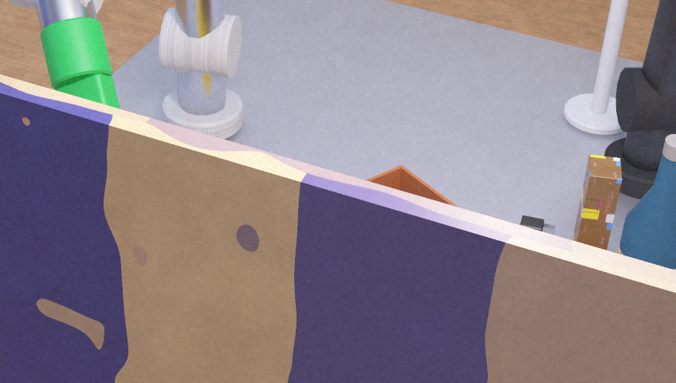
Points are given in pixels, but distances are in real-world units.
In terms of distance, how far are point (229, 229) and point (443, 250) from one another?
5.93 inches

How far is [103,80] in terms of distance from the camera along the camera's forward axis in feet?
4.956

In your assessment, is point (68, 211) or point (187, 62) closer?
point (68, 211)

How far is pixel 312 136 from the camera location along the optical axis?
1.893 metres

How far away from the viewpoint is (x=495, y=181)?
5.974 ft

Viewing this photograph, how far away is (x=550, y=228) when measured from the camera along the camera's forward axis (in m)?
1.712

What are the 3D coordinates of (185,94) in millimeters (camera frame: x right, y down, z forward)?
(-223, -141, 1850)

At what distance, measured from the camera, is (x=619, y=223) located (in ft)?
5.755

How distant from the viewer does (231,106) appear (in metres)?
1.885

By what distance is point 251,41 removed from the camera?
2115 mm

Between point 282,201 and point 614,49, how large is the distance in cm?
119.3

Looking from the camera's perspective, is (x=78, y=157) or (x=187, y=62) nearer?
(x=78, y=157)

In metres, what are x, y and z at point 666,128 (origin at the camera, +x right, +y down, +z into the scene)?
(0.453, -0.086, 1.751)

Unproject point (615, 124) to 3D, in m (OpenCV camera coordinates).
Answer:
(0.424, -0.101, 1.932)

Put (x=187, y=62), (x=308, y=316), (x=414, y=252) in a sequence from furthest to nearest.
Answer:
1. (x=187, y=62)
2. (x=308, y=316)
3. (x=414, y=252)

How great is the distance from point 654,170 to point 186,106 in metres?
0.679

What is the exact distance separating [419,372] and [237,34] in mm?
1080

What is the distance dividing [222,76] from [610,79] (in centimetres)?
58.6

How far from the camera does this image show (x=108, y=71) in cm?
152.2

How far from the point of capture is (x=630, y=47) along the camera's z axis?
3.841m

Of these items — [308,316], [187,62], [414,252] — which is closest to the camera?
[414,252]

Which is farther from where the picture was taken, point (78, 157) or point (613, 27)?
point (613, 27)

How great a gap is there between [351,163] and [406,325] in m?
1.034
